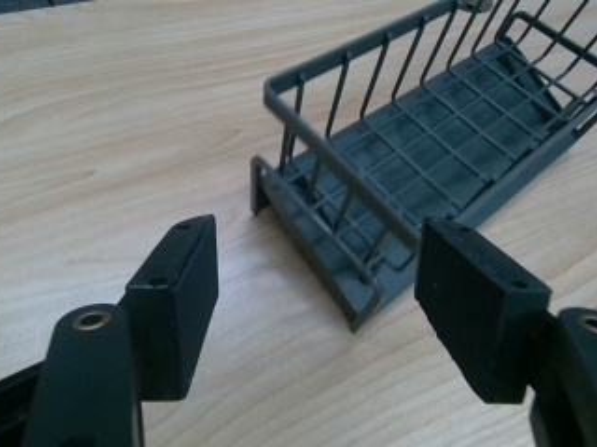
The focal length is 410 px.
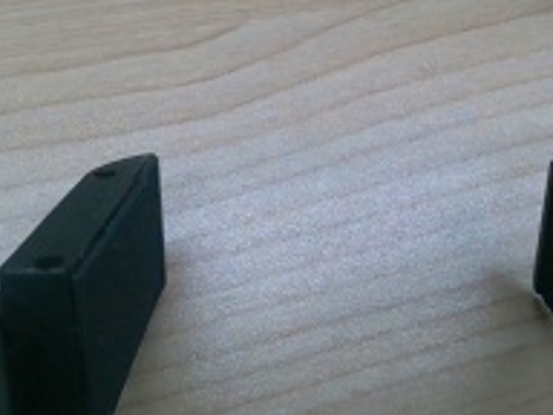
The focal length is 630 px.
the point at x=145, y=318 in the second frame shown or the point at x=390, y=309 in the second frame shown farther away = point at x=390, y=309 in the second frame shown
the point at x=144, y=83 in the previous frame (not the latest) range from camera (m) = 0.293
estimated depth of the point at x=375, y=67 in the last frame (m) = 0.130
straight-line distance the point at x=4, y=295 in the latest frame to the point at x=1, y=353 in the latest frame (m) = 0.007
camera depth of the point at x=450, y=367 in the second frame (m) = 0.105
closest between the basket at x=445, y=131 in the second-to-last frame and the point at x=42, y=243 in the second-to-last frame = point at x=42, y=243 in the second-to-last frame
